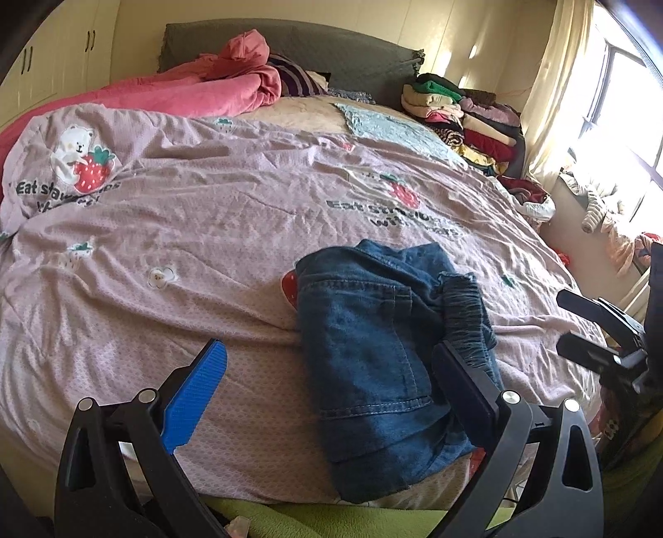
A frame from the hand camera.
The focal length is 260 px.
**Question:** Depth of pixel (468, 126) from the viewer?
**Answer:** 1.384 meters

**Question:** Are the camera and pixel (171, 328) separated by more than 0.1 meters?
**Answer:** yes

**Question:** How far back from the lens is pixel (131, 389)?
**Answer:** 0.131 meters

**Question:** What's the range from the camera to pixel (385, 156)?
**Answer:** 0.601 meters

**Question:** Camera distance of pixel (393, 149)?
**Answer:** 0.630 meters

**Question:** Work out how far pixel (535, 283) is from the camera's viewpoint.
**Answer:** 0.332 meters

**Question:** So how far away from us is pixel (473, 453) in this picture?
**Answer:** 0.159 meters

